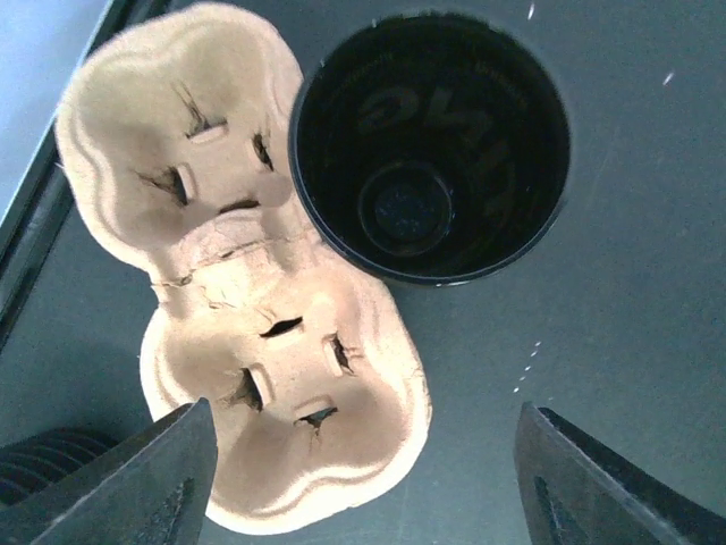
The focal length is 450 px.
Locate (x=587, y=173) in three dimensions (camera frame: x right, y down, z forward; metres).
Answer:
(0.123, -0.056, 0.243)

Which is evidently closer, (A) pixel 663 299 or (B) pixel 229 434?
(B) pixel 229 434

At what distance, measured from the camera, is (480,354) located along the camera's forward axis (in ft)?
0.769

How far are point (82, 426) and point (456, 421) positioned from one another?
197mm

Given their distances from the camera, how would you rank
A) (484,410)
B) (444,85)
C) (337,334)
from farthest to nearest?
(484,410) → (337,334) → (444,85)

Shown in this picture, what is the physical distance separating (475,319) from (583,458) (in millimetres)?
170

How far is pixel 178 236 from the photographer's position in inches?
7.56

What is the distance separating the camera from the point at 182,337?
0.594 ft

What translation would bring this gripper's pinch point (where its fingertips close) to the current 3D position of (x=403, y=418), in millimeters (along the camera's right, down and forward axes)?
(15, 23, 80)

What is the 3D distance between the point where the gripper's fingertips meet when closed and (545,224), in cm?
8.1

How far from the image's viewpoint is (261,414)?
0.195m

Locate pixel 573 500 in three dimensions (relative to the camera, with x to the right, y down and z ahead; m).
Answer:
(0.034, 0.036, 0.072)

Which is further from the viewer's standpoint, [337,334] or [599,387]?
[599,387]

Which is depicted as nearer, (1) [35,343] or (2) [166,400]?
(2) [166,400]

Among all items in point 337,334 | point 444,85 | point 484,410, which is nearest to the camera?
point 444,85

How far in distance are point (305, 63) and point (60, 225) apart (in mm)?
163

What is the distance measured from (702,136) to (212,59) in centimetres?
26.0

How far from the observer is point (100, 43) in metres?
0.256

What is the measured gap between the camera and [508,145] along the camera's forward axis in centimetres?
16.7

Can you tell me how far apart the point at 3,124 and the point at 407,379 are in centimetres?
26.5

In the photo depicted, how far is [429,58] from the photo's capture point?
15.7 cm

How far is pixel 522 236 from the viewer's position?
0.464ft

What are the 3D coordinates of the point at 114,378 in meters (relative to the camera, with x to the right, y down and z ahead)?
(-0.133, 0.055, 0.235)

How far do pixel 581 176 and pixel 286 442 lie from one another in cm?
20.4

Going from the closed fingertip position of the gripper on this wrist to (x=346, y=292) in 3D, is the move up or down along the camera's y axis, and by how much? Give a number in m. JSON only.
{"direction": "up", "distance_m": 0.026}

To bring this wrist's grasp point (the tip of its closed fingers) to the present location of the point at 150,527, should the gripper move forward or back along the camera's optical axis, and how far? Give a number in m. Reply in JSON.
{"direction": "back", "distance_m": 0.020}

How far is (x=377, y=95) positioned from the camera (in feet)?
0.559
